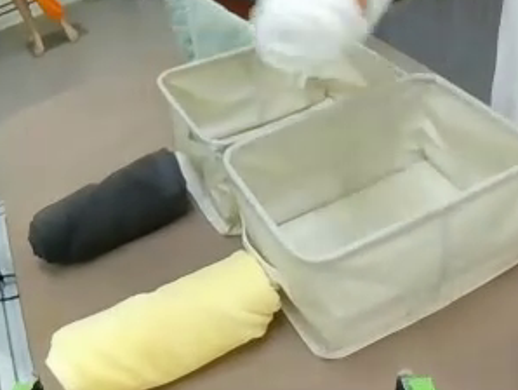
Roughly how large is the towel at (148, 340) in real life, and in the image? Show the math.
Real span ≈ 22.7 cm
Opposite edges: (59, 380), (272, 285)
Apparent span = √((272 − 59)² + (380 − 285)²) = 233 px
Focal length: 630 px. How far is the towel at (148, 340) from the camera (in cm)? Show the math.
Distance = focal length × real span / apparent span = 630 × 22.7 / 233 = 61.4 cm
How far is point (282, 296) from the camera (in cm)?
66.2
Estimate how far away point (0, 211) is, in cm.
114.4
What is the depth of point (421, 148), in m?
0.789
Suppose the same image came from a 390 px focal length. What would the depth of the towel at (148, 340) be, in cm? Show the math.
Distance = focal length × real span / apparent span = 390 × 22.7 / 233 = 38.0 cm
